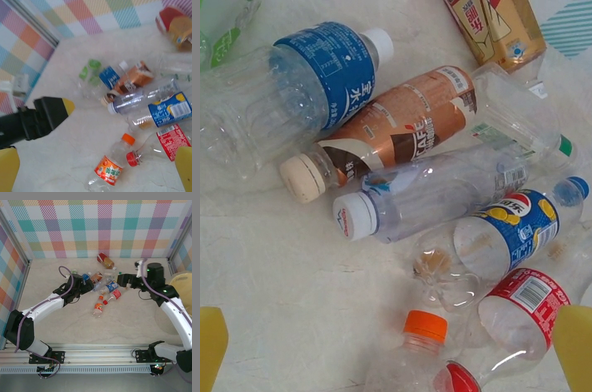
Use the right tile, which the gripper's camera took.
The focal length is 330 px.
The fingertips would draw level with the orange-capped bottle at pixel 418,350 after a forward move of 88 mm.
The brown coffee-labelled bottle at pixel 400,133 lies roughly 165 mm from the fingertips.
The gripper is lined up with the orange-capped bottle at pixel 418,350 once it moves 21 mm right and 118 mm down.
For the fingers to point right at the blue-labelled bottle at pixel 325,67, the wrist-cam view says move up.
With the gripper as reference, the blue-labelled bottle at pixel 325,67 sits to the left.
